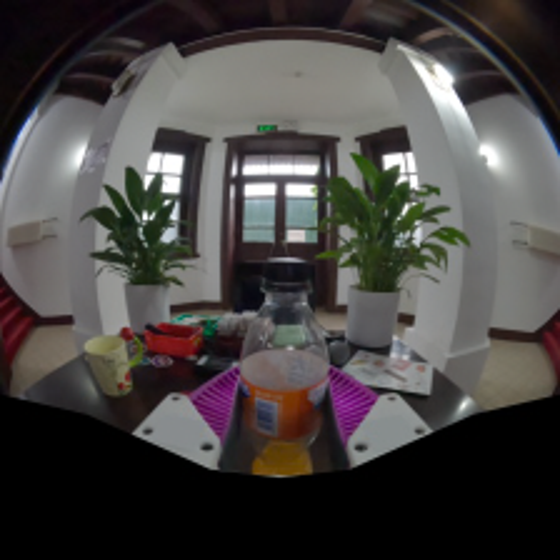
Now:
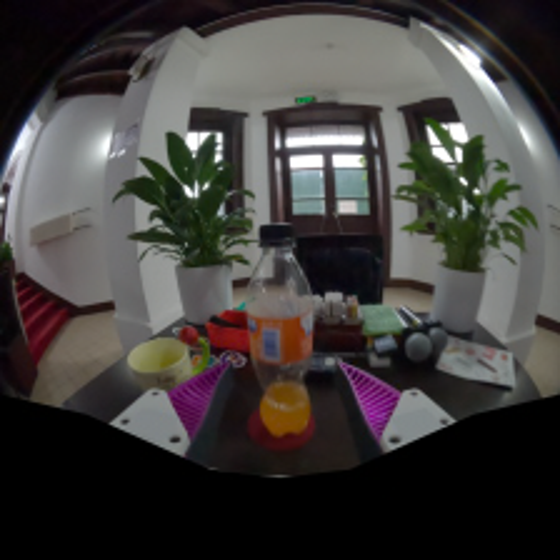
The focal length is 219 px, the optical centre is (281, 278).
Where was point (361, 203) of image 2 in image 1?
[309, 232]
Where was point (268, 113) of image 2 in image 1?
[229, 140]
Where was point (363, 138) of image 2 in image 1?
[318, 168]
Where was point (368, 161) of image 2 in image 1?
[320, 191]
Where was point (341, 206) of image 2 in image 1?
[290, 234]
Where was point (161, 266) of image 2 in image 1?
[113, 282]
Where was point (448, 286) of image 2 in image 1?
[359, 305]
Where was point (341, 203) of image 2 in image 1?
[290, 232]
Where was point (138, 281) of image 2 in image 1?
[94, 296]
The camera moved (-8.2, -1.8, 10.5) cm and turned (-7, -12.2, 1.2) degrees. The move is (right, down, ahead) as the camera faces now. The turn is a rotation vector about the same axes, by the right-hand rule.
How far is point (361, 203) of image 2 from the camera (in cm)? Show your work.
Match in image 1: (309, 232)
Lens distortion: too large to triangulate
Depth by eye ≈ 320.8 cm
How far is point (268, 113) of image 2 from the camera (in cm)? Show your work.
Match in image 1: (229, 140)
Lens distortion: too large to triangulate
Depth by eye ≈ 283.7 cm
